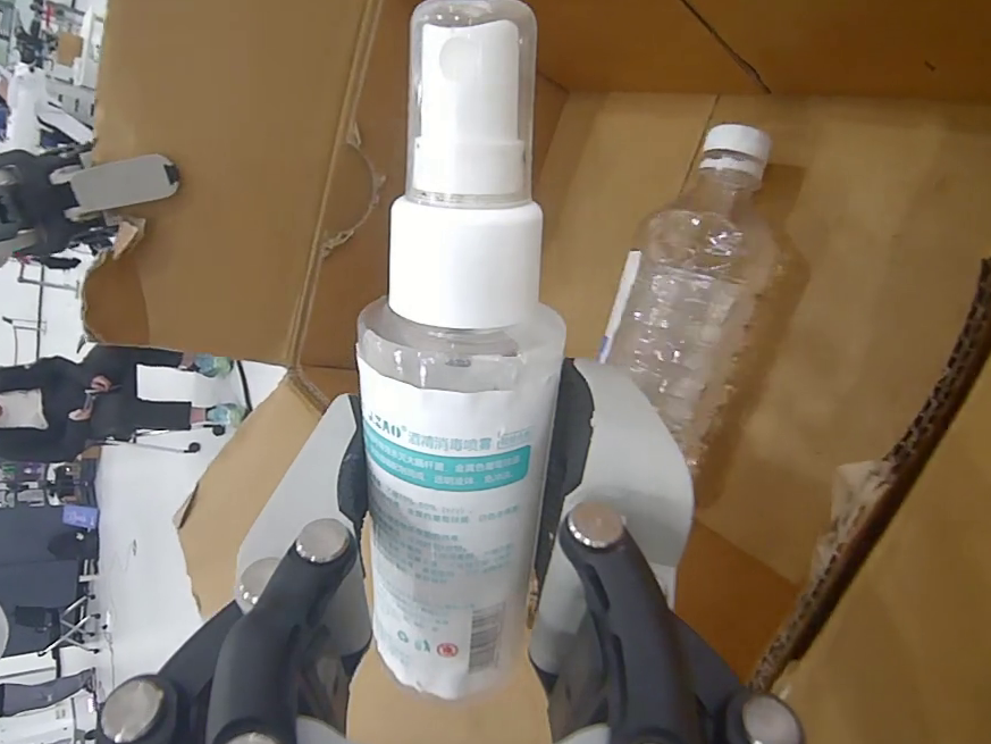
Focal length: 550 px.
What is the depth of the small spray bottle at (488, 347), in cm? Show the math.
Actual size ≈ 3.8 cm
Edges: (359, 341), (563, 351)
Size in pixels = sqrt((563 - 359)^2 + (351 - 341)^2) = 204 px
Depth = focal length * actual size / size in pixels = 550 * 3.8 / 204 = 10.2 cm
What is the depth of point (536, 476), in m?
0.108
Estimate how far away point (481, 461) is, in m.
0.100
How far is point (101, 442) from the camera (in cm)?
235.0
